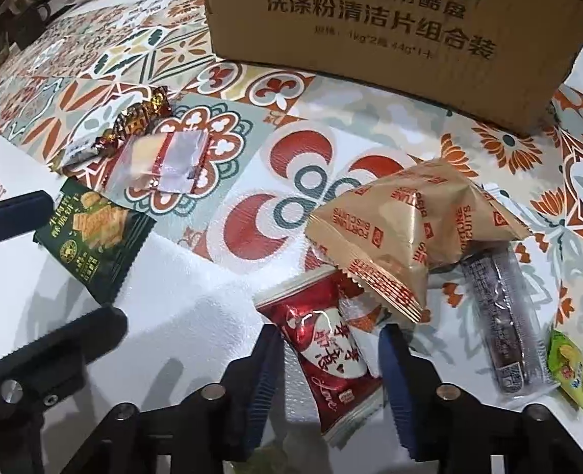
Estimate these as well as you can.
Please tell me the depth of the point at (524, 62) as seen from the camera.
4.6 in
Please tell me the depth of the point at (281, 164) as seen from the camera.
6.6 in
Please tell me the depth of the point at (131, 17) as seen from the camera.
12.8 in
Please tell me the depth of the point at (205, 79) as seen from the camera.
8.4 in
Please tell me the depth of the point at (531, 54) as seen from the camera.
4.3 in
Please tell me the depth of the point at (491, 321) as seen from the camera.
4.4 in
